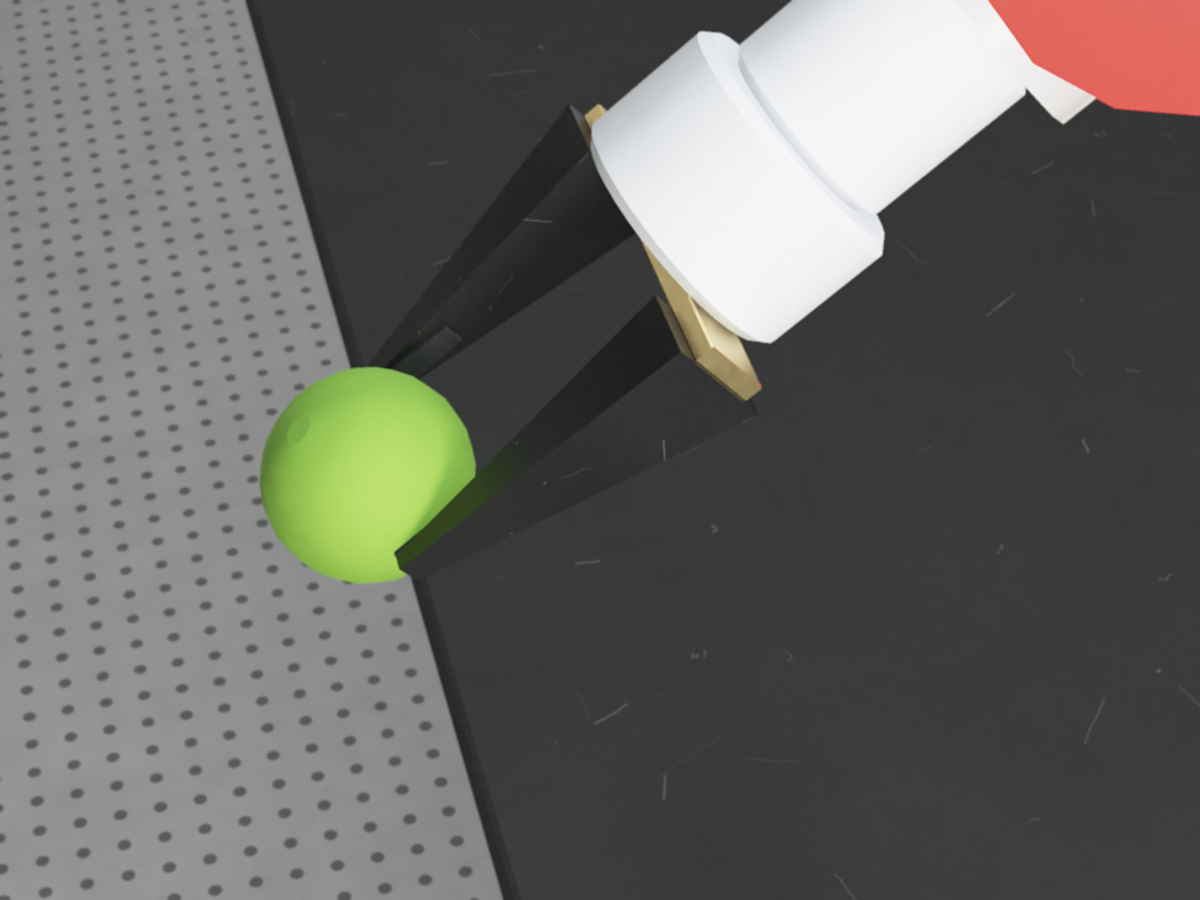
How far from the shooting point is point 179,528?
1795 mm

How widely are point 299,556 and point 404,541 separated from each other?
0.03 m

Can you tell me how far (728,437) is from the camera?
37.02 inches

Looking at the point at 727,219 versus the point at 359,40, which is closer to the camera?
the point at 727,219

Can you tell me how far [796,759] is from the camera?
80.3 centimetres

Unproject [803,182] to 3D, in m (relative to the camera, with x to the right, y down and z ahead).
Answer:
(0.050, -0.066, 0.555)

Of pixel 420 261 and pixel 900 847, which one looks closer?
pixel 900 847

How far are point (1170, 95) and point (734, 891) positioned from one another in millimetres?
333

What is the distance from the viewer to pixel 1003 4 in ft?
1.74

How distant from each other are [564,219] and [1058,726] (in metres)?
0.31

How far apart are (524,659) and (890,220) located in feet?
1.09

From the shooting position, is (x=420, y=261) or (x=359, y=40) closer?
(x=420, y=261)

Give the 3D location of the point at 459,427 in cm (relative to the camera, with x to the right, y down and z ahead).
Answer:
(-3.9, -0.6, 62.1)

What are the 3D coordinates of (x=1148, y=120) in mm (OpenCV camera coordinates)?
(275, -165, 1129)

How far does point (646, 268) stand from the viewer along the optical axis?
3.390 feet

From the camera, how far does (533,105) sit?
114.2 cm

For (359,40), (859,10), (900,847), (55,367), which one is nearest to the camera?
(859,10)

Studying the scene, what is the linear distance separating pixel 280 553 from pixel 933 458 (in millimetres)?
932

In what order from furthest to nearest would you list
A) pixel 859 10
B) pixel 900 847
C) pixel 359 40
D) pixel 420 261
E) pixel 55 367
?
pixel 55 367
pixel 359 40
pixel 420 261
pixel 900 847
pixel 859 10

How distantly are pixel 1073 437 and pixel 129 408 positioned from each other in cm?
114.2

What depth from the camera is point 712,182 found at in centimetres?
55.7

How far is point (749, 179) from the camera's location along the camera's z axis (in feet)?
1.82

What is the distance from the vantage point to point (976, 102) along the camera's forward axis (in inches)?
21.99
